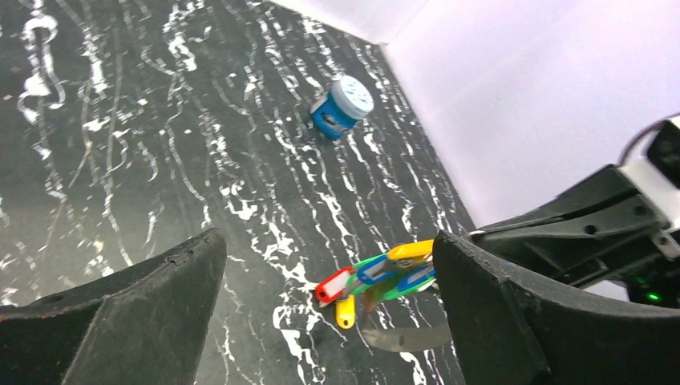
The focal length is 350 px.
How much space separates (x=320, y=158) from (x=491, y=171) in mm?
434

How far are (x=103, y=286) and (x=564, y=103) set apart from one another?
2.490 ft

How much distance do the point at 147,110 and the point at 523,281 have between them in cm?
35.4

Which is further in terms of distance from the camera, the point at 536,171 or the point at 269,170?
the point at 536,171

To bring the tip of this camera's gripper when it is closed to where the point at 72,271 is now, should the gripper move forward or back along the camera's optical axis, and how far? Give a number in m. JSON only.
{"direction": "forward", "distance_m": 0.088}

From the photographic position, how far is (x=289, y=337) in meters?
0.323

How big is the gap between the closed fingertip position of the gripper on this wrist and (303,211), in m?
0.265

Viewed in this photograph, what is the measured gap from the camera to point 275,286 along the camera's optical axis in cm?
33.9

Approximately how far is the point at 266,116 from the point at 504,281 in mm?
404

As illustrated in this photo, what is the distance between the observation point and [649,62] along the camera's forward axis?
0.554m

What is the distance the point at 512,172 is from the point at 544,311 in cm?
71.6

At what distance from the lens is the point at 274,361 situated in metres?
0.303

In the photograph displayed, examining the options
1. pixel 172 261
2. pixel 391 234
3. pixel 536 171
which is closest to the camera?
pixel 172 261

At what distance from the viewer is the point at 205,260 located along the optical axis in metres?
0.126

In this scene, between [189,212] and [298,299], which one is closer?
[189,212]

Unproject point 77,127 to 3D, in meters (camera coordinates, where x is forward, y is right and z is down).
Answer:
(0.284, -0.213, -0.057)

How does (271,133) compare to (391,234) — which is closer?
(271,133)

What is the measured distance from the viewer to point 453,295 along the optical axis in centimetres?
12.4

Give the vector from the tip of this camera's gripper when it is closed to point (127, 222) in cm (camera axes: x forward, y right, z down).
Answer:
(12.6, -16.3, 0.4)

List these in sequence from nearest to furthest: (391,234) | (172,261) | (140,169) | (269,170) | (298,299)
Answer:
(172,261) < (140,169) < (298,299) < (269,170) < (391,234)

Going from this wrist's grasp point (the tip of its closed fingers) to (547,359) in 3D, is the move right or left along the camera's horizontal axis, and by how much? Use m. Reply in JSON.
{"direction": "right", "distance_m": 0.046}

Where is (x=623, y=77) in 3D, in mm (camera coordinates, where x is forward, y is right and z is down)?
(577, 489, -200)

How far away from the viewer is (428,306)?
489 mm

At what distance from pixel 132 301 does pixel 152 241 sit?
0.226m

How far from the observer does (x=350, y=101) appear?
47.3 centimetres

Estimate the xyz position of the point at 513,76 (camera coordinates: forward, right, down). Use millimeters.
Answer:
(686, 359, -238)

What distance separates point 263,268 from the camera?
34.0 cm
